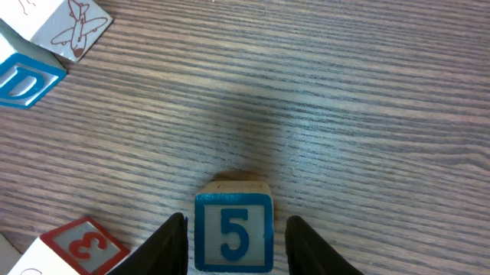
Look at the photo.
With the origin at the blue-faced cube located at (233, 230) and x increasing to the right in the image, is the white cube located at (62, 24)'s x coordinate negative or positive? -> negative
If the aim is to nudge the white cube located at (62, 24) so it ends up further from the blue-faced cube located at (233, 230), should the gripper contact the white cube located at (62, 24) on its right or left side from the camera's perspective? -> right
